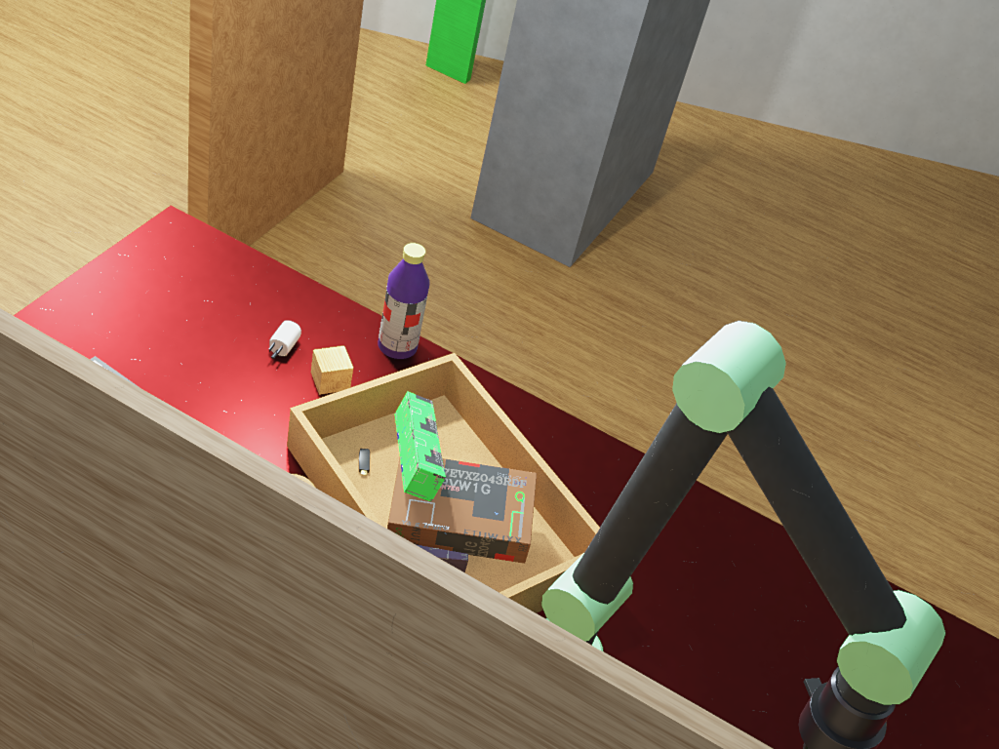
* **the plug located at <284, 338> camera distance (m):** 1.76
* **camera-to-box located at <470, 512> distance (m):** 1.54
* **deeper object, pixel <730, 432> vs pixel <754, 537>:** pixel <754, 537>
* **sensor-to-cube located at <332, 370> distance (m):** 1.72
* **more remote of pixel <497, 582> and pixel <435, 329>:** pixel <435, 329>
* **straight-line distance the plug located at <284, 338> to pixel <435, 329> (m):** 1.21
